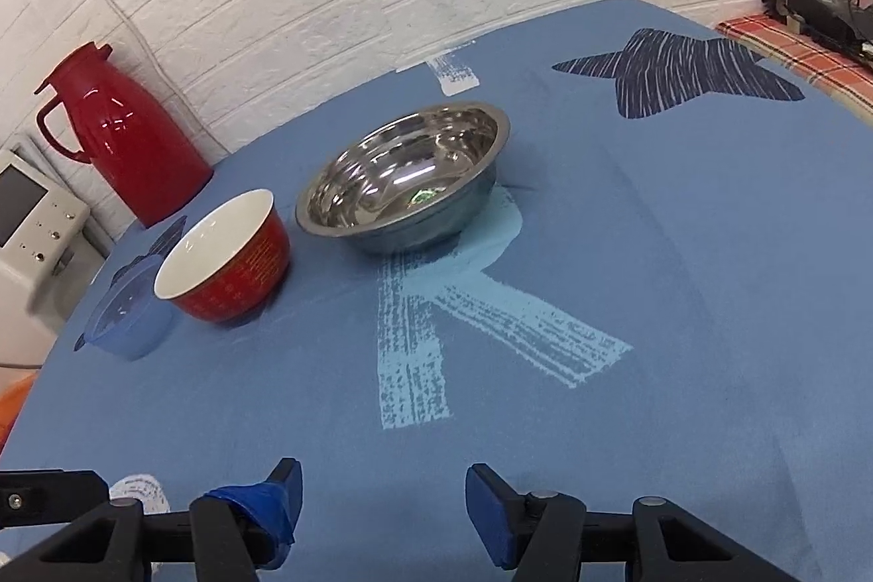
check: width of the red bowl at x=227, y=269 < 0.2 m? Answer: yes
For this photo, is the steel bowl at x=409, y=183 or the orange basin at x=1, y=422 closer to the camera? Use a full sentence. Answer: Measured from the camera, the closer of the steel bowl at x=409, y=183 and the orange basin at x=1, y=422 is the steel bowl.
